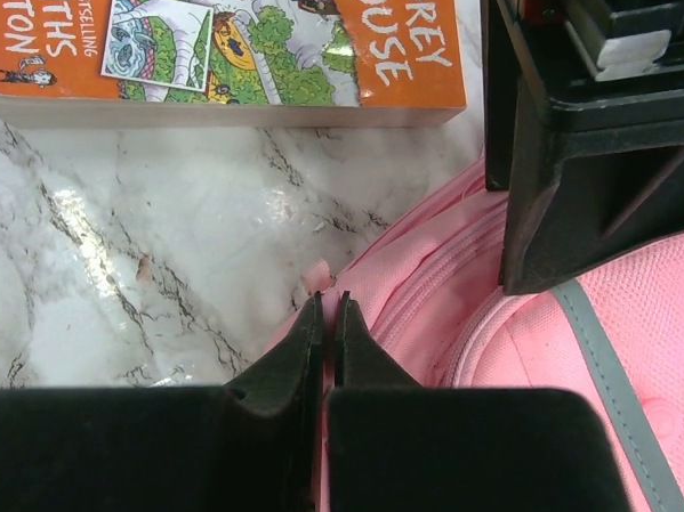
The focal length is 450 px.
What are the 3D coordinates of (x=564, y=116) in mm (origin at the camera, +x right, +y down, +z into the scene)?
(35, -22, 68)

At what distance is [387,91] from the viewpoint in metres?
0.20

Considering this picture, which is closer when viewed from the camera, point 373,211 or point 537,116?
point 537,116

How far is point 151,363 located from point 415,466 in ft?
0.65

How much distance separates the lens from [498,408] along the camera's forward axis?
33mm

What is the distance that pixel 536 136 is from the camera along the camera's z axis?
77 millimetres

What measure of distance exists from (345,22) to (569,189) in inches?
5.59

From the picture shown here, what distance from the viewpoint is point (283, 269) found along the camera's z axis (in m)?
0.22

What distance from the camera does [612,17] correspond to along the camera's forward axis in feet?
0.20

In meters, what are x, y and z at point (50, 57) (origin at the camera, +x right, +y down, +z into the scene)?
(-0.109, -0.075, 0.168)

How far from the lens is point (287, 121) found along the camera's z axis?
20.8 cm

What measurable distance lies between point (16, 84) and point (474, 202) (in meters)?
0.17

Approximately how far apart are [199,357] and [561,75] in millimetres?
187

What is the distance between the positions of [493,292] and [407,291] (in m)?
0.03

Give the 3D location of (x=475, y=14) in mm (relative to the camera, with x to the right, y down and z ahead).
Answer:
(73, -133, 241)

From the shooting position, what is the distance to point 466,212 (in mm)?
166

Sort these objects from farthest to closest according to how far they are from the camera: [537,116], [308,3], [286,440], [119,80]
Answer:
[308,3], [119,80], [537,116], [286,440]

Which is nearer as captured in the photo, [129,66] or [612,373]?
[612,373]

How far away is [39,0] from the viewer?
170 mm

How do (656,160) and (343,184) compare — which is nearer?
(656,160)

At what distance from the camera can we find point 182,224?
208 millimetres

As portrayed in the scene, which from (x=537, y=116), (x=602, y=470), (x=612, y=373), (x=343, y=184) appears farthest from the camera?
(x=343, y=184)

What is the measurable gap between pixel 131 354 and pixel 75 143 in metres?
0.10
